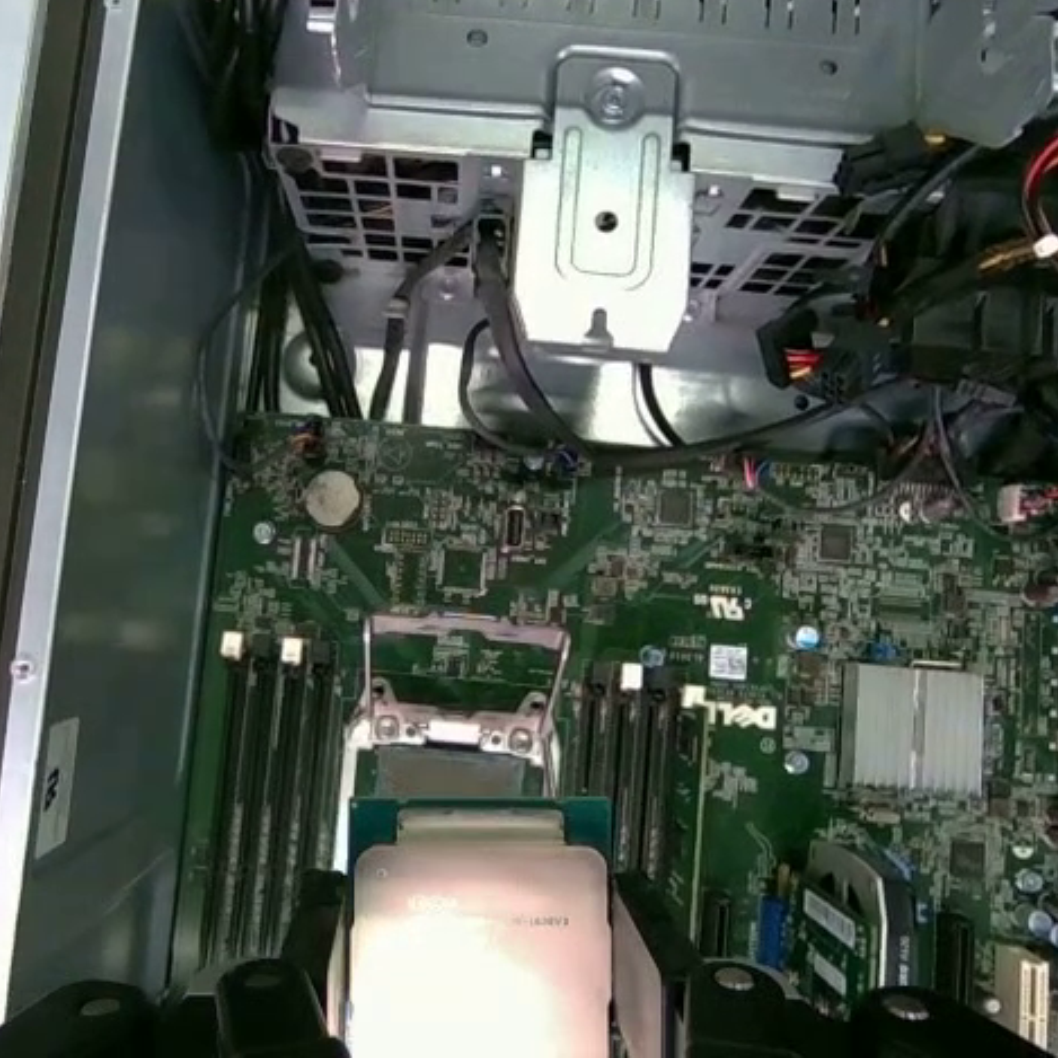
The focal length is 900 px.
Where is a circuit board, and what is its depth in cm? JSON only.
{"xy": [675, 583], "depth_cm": 31.9}
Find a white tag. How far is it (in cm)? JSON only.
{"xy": [725, 657], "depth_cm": 31.6}
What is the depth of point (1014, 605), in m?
0.315
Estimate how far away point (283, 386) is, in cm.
34.5
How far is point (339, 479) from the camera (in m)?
0.319
